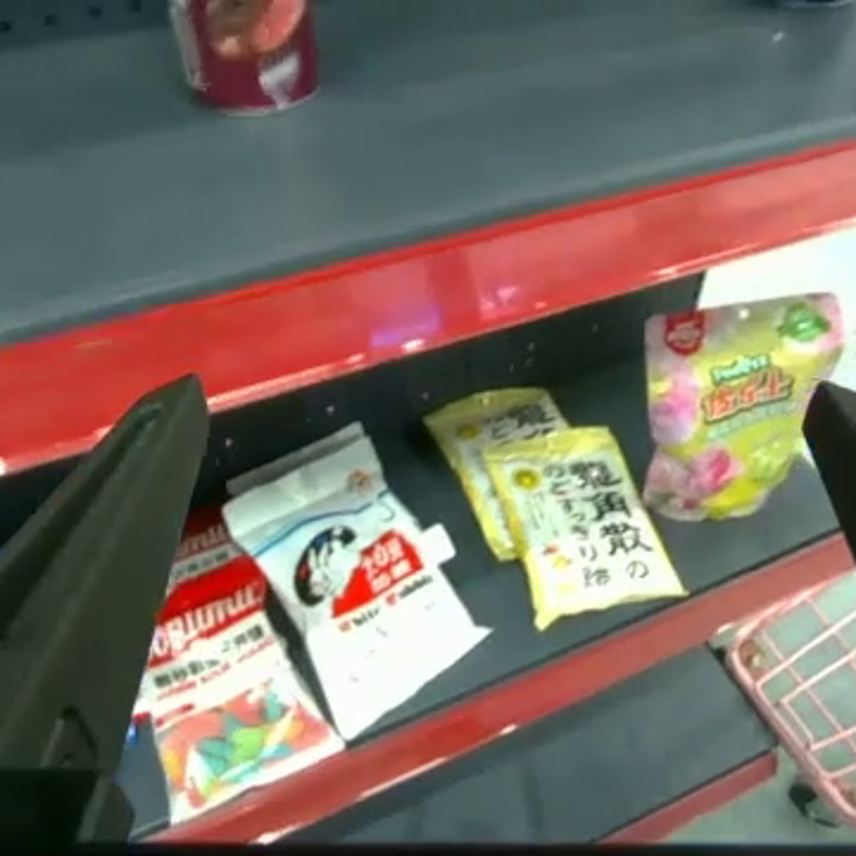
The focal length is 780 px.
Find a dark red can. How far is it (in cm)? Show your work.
Pixel: (241, 51)
Edge pixels: (184, 57), (315, 57)
Size in the image = 315 - 184 = 131 px
Actual size: about 6.1 cm
Distance from the camera = focal length * actual size / size in the image = 780 * 6.1 / 131 = 36.3 cm
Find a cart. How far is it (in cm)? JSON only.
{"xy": [847, 783], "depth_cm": 93.3}
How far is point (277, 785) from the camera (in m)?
0.54
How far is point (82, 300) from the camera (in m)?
0.26
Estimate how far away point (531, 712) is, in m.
0.62
